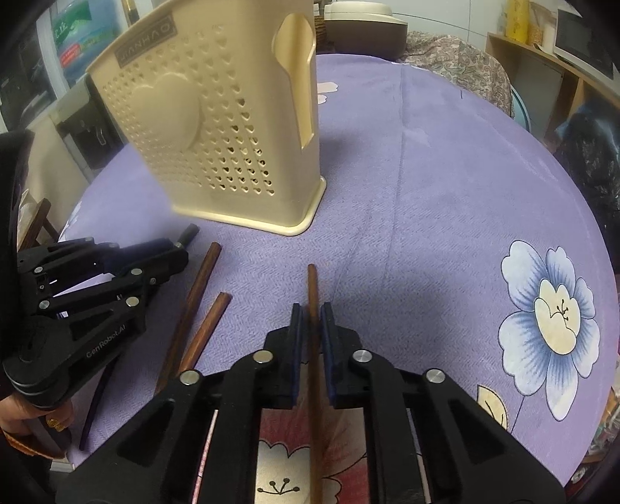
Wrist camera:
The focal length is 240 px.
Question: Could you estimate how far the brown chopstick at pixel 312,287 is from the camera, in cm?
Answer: 13.7 cm

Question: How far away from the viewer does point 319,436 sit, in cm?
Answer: 9.2 cm

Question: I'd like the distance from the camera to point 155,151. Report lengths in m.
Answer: 0.127 m

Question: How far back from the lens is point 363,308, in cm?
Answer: 12.9 cm

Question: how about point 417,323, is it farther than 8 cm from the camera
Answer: yes

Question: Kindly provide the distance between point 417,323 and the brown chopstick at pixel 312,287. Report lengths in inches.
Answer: 2.5 in

